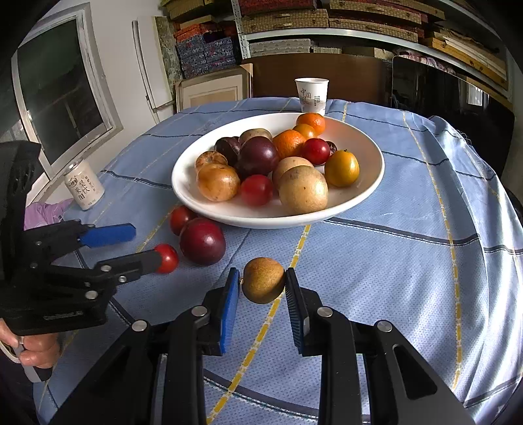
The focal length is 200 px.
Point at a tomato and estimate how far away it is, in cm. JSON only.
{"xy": [257, 188], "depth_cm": 18.3}
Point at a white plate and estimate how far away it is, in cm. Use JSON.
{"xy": [358, 145], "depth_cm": 23.4}
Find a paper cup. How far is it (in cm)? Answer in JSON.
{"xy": [311, 89], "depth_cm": 33.8}
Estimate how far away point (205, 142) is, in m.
0.28
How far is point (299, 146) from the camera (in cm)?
21.0
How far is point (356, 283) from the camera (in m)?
0.14
